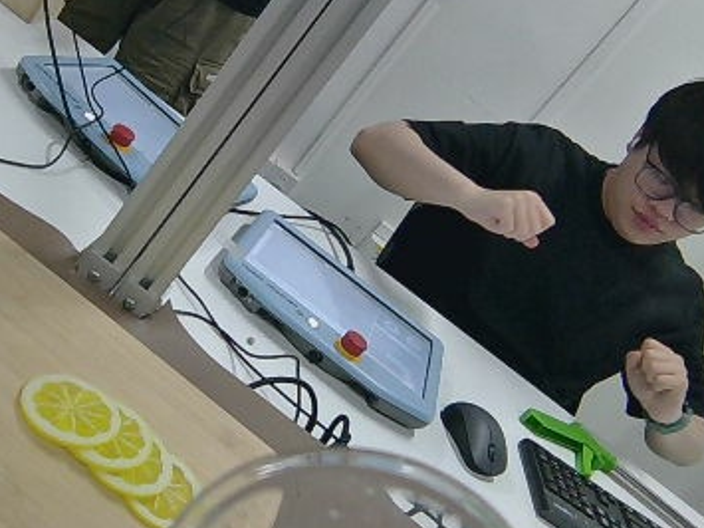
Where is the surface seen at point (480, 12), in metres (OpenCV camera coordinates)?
(0.339, -0.662, 2.427)

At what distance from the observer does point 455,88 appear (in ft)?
8.234

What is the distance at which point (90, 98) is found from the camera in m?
1.066

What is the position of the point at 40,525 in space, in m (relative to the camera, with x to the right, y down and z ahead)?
(-0.155, 0.130, 0.452)

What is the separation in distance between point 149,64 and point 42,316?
1.128 metres

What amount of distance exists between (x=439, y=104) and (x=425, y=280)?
1.133 meters

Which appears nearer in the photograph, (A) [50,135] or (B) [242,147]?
(B) [242,147]

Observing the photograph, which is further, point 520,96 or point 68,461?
point 520,96

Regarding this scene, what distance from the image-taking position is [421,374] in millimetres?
1124

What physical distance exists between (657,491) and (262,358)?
725 millimetres

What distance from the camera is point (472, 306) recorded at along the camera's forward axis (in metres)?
1.471

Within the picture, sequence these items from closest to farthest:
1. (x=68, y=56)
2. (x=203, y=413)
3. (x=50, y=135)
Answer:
1. (x=203, y=413)
2. (x=50, y=135)
3. (x=68, y=56)

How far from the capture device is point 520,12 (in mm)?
2419

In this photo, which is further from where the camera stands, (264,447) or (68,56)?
(68,56)

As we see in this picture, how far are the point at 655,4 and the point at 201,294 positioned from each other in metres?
1.817

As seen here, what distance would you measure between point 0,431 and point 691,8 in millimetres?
2290

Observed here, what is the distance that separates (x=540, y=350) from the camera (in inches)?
57.71

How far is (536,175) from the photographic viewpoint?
1.420m

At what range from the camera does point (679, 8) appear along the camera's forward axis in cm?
238.3

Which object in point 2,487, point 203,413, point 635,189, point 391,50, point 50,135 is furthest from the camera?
point 391,50

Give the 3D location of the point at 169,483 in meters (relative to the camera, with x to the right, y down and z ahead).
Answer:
(-0.104, 0.125, 0.524)

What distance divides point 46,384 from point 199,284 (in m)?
0.475

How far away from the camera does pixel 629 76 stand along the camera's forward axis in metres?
2.455
